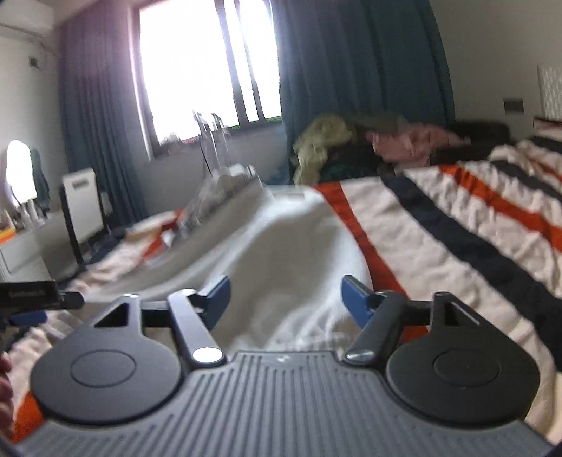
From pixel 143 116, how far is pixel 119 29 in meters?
0.933

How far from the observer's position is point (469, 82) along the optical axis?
1.385m

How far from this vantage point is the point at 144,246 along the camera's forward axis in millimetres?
597

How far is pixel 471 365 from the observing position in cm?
4.5

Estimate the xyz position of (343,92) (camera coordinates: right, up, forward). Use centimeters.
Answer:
(39.0, 89.9, 166.8)

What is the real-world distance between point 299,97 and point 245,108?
18.72 inches

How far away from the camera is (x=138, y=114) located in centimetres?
174.1

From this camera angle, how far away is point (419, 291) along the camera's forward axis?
11.28 inches

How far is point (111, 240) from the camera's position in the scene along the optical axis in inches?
26.08

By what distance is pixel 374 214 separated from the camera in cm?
56.3

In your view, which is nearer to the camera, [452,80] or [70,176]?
[70,176]

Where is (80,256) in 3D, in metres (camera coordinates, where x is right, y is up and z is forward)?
(-1.182, -0.201, 1.141)

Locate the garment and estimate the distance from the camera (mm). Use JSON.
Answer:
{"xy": [292, 260], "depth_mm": 358}

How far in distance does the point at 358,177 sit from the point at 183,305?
1.370 metres

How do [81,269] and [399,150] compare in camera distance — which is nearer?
[81,269]

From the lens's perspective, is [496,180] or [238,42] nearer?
[496,180]

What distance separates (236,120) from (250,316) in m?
1.922

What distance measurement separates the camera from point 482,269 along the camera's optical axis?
0.292 m
